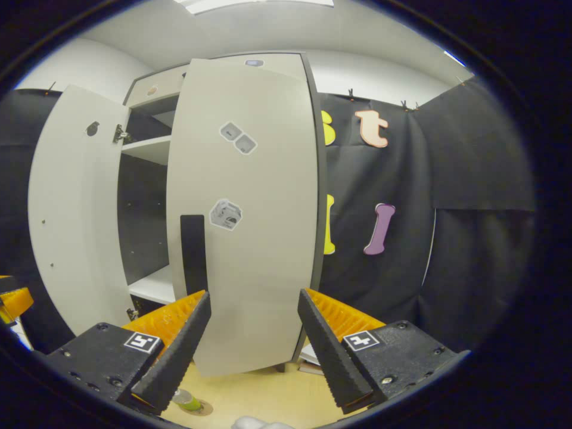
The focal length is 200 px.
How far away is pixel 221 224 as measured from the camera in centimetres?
32.3

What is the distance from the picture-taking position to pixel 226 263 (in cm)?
33.0

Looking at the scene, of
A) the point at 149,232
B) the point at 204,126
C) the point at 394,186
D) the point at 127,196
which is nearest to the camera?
the point at 204,126

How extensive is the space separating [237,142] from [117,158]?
0.350 m

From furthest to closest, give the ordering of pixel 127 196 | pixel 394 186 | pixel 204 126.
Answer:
pixel 394 186, pixel 127 196, pixel 204 126

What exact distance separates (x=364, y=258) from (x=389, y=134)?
774 millimetres

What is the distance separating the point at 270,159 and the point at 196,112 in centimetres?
19.1

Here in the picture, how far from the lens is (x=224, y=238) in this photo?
0.327 meters

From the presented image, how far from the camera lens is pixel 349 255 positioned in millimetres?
891

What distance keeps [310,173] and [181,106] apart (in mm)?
312

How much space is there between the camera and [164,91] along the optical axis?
0.327 m

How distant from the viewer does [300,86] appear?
33.1 cm

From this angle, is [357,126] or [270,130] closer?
[270,130]

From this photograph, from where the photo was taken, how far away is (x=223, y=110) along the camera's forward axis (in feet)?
1.021

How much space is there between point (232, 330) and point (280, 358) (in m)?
0.172

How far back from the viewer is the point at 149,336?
0.055 m

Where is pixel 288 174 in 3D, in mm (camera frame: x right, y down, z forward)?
(5, -81, 336)

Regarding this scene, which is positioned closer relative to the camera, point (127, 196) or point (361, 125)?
point (127, 196)

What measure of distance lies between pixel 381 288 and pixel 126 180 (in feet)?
4.129

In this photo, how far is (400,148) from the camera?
0.860 metres

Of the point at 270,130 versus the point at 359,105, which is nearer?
the point at 270,130

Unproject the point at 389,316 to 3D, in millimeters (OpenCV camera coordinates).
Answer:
(690, 688, 882)

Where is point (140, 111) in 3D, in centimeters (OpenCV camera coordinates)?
(-42.2, -37.5, 37.0)
